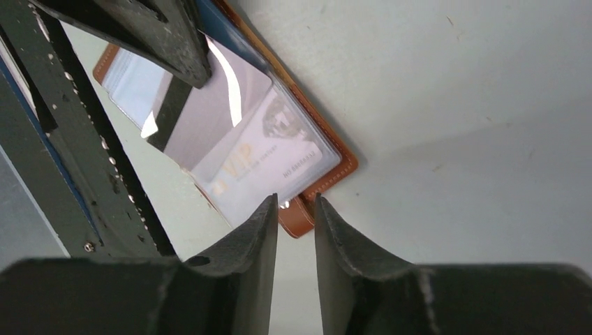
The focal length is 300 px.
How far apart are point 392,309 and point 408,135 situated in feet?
0.424

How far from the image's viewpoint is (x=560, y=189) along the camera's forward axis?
0.144m

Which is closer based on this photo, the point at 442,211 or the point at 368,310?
the point at 368,310

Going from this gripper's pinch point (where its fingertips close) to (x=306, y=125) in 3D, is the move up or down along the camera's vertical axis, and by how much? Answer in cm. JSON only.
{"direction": "up", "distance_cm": 3.9}

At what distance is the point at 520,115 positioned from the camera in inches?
5.42

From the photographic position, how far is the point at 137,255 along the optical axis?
26.6cm

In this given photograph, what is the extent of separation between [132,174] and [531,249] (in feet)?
0.882

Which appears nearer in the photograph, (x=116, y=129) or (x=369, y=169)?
(x=369, y=169)

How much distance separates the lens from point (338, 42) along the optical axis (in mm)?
151

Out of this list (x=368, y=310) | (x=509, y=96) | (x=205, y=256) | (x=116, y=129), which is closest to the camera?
(x=368, y=310)

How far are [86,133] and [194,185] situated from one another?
0.323 ft

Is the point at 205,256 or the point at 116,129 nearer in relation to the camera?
the point at 205,256

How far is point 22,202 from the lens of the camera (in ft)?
0.953

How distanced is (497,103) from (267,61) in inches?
4.51

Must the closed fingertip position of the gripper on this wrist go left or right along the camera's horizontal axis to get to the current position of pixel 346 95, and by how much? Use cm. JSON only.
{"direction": "right", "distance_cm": 2.7}

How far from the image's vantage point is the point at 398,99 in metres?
0.152

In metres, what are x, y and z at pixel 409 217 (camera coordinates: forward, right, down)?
(0.174, 0.064, 0.029)

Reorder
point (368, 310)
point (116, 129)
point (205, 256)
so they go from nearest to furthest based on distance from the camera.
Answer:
1. point (368, 310)
2. point (205, 256)
3. point (116, 129)

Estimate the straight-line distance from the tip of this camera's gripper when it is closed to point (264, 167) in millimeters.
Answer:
38

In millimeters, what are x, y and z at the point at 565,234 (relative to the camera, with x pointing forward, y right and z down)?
(150, 134, 34)

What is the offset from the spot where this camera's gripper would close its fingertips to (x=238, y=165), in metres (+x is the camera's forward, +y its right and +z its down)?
(0.034, -0.035, -0.018)

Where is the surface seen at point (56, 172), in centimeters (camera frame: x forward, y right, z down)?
(25.5, -20.7, 0.4)

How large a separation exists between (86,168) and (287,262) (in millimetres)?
183

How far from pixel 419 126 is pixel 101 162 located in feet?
0.772

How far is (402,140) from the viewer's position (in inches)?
6.26

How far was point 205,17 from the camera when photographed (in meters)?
0.157

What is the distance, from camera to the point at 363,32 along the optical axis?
0.480 feet
